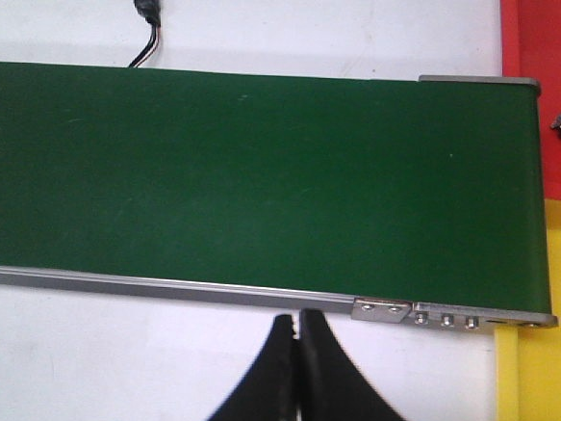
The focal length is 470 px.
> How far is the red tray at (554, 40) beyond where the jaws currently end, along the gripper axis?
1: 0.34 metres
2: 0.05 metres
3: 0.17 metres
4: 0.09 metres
1
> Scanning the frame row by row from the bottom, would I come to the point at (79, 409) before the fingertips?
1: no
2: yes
2
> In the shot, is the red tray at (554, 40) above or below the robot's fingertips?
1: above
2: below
1
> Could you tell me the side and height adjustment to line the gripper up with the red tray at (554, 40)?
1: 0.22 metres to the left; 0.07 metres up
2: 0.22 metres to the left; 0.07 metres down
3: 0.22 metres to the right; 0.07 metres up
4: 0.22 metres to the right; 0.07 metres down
3
